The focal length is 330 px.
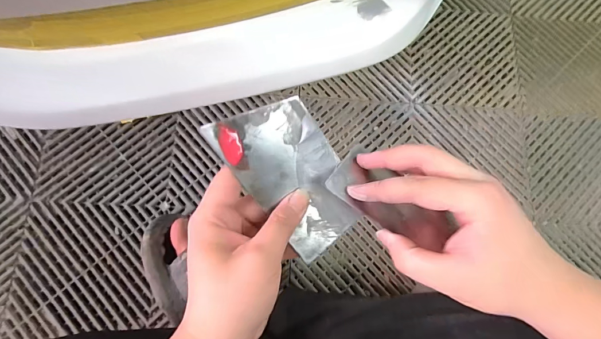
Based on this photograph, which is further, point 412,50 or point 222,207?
point 412,50

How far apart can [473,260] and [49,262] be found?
0.57 meters

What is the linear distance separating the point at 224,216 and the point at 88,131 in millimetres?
424

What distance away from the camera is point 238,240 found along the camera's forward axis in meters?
0.24

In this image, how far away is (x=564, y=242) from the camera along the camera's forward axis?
1.766 ft

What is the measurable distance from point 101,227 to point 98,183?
0.229 feet

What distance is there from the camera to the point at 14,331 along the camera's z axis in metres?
0.48

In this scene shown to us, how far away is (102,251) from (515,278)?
0.54m

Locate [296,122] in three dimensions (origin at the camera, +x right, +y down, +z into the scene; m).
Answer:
(-0.003, -0.036, 0.260)

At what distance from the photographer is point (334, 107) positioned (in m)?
0.58

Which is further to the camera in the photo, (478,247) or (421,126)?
(421,126)

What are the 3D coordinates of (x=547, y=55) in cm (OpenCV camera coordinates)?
(47.1, -21.7, 61.8)

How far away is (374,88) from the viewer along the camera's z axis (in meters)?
0.59

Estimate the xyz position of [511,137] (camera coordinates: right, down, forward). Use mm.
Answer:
(374, -56, 577)

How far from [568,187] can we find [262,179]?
0.59 meters

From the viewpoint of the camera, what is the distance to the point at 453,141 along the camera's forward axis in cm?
57.9

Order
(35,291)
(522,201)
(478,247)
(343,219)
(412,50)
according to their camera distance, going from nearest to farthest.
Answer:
1. (478,247)
2. (343,219)
3. (35,291)
4. (522,201)
5. (412,50)

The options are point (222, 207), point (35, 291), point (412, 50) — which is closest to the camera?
point (222, 207)

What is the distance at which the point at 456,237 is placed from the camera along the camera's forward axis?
0.753 ft

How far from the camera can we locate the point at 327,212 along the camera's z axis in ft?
0.91

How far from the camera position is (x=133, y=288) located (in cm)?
51.5

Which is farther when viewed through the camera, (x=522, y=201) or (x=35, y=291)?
(x=522, y=201)

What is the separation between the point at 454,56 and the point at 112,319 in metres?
0.72
